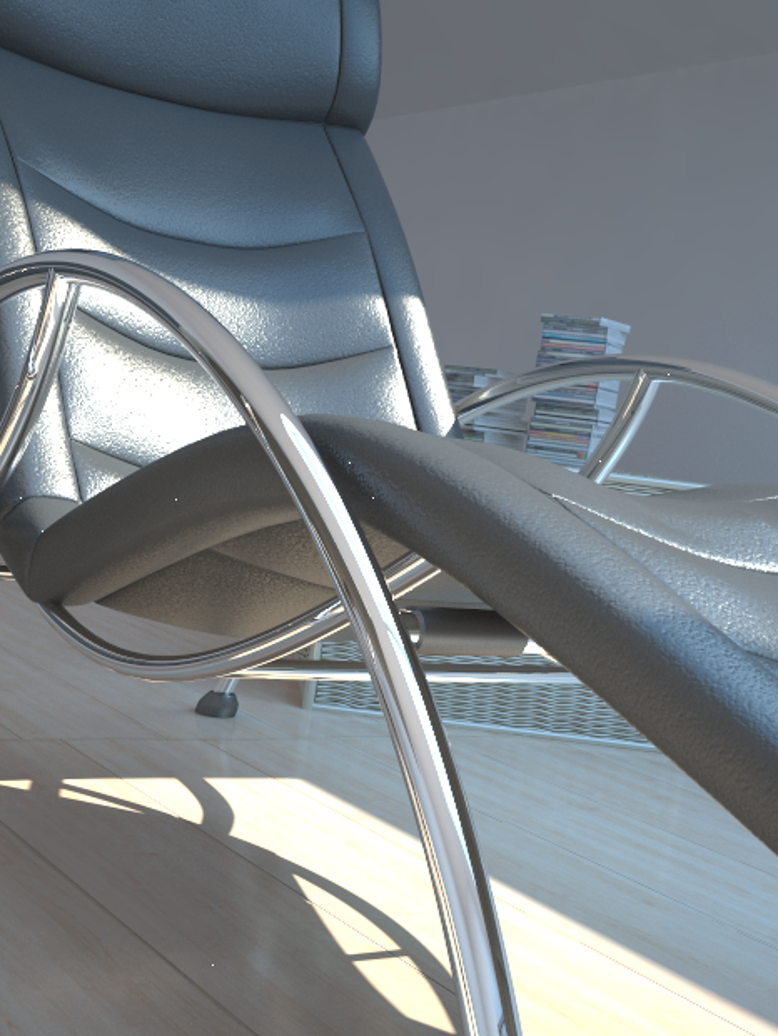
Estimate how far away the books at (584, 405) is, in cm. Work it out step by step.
Edge pixels: (589, 316), (570, 469)
Actual size ≈ 30.7 cm
Apparent size = sqrt((589 - 570)^2 + (469 - 316)^2) = 154 px
Focal length ≈ 1480 px
Depth = focal length * actual size / apparent size = 1480 * 30.7 / 154 = 295.0 cm
